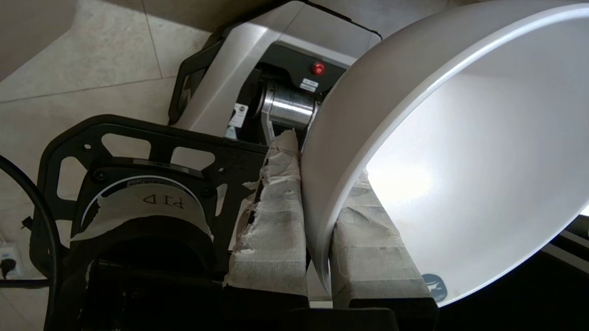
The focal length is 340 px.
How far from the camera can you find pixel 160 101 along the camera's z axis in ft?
3.081

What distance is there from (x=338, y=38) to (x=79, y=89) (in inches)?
26.85

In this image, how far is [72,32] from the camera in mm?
787

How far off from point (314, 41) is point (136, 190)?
0.618 metres

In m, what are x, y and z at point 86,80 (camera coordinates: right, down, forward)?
(-0.549, -0.223, 0.852)

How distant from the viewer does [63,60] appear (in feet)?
2.667

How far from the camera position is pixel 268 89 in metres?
0.819

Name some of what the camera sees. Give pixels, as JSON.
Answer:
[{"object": "dish", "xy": [466, 154]}]

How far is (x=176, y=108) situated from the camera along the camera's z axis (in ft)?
2.506

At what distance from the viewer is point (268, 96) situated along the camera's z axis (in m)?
0.823

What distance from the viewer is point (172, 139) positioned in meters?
0.252

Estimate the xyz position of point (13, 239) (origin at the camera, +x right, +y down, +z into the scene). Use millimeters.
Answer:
(-913, 241, 1037)

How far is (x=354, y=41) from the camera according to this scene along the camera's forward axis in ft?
2.500

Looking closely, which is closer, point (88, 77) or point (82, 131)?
point (82, 131)

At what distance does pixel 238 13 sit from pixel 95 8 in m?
0.347

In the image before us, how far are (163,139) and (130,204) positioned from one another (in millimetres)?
69

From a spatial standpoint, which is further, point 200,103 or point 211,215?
point 200,103

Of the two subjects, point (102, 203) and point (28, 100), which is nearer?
point (102, 203)
